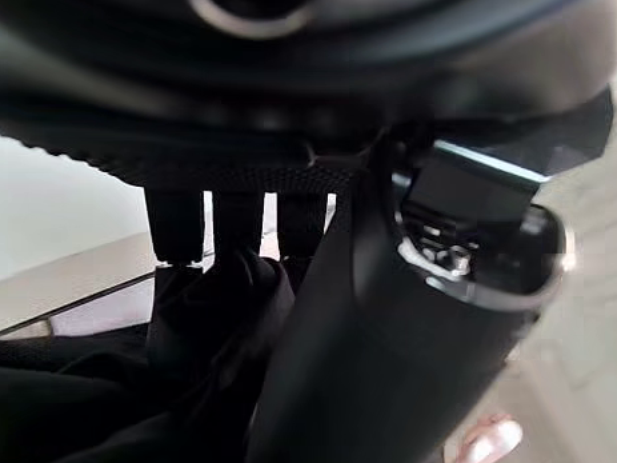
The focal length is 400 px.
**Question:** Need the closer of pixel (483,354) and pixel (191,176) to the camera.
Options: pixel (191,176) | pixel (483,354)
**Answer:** pixel (483,354)

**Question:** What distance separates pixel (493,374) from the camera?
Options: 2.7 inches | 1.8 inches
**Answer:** 2.7 inches

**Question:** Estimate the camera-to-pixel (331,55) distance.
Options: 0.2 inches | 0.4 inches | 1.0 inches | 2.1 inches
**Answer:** 2.1 inches

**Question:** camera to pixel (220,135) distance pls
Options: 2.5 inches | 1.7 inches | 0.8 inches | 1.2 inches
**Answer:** 2.5 inches

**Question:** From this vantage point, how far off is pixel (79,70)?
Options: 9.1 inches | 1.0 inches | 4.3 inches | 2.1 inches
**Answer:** 2.1 inches

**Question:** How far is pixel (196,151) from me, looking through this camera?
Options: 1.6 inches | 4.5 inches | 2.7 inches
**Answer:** 2.7 inches

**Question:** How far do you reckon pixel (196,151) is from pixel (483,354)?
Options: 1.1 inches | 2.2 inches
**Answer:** 2.2 inches

